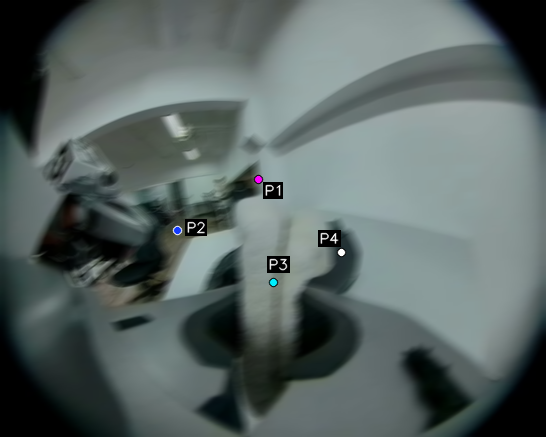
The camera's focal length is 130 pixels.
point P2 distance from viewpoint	3.85 meters.
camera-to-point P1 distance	1.78 meters.
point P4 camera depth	0.19 meters.
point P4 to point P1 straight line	1.73 meters.
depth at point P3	0.08 meters.
